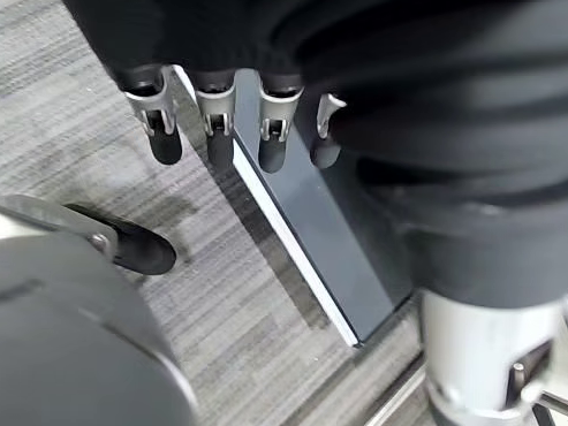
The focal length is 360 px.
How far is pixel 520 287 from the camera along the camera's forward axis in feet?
0.297

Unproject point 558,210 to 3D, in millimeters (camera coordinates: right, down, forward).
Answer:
(54, 0, 73)

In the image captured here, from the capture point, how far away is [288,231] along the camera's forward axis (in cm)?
50.0

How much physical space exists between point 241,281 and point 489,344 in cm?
55.0

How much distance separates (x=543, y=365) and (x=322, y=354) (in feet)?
2.095

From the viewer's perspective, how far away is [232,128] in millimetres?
169

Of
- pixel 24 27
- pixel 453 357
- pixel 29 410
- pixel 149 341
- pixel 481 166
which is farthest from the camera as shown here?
pixel 24 27

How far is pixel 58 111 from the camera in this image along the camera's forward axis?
51.7cm

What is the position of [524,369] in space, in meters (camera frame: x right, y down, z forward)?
(0.083, 0.054, 0.126)

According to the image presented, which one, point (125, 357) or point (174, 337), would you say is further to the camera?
point (174, 337)

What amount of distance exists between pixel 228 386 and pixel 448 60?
68.4cm

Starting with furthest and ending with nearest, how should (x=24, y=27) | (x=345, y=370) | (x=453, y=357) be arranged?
(x=345, y=370) > (x=24, y=27) > (x=453, y=357)

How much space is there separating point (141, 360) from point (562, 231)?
0.142 meters

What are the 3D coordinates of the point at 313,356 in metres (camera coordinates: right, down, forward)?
(0.060, 0.290, 0.721)

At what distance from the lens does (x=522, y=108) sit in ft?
0.198

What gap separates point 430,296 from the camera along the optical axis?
0.353 feet

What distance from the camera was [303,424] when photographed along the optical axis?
0.723 m

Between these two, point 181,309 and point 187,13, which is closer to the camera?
point 187,13

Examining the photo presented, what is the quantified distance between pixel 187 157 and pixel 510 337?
0.547 metres

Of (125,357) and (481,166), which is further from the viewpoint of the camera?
(125,357)

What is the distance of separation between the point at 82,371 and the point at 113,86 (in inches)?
20.90

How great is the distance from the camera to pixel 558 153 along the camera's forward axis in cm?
6.6

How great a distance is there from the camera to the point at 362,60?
0.212 ft
